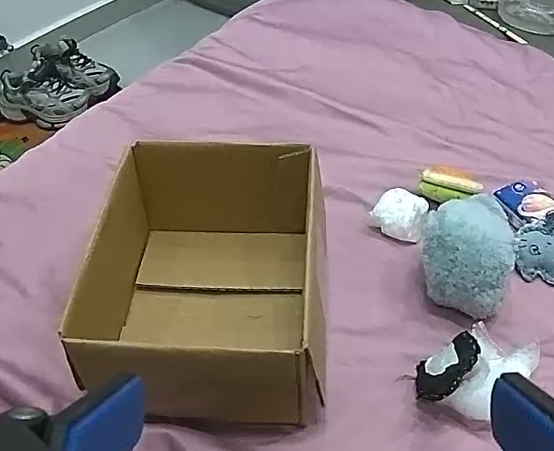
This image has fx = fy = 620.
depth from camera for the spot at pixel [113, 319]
The spot at pixel [113, 319] sits about 44.9 cm away.
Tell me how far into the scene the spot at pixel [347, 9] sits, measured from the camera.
85.1 cm, roughly.
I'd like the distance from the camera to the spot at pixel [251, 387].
It's roughly 37.1 cm from the lens.
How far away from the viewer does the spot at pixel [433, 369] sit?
Looks like 40.4 cm.
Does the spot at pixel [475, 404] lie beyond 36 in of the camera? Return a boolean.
False
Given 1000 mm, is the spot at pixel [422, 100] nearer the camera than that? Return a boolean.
True
